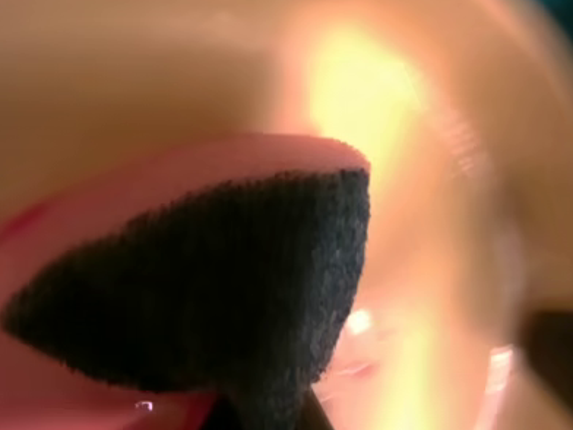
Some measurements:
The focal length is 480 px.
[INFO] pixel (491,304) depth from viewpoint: 11.2 centimeters.
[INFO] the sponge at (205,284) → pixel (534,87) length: 7.8 centimeters.
